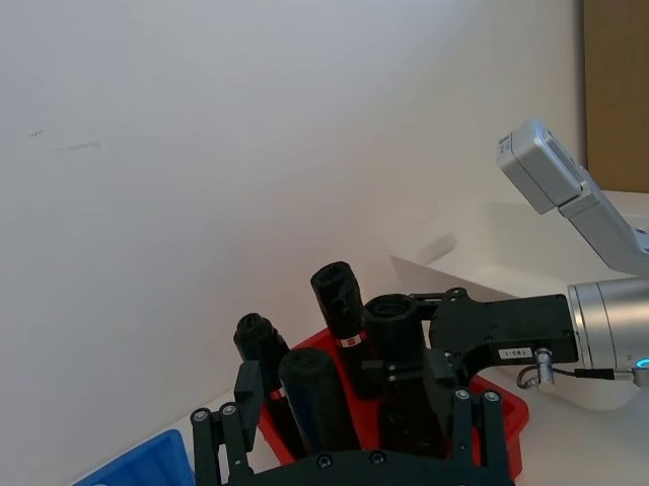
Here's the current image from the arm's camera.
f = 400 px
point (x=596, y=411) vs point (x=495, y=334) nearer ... Point (x=495, y=334).
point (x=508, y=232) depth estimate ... 582 millimetres.
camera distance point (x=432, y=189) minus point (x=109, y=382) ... 187 millimetres.
